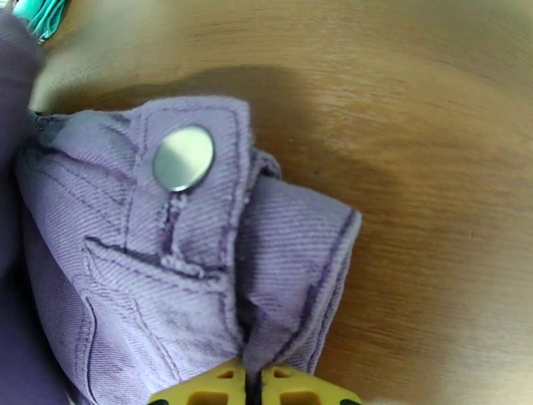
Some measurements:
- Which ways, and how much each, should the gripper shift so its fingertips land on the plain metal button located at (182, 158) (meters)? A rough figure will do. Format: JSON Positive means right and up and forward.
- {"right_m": -0.03, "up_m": 0.06, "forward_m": 0.03}
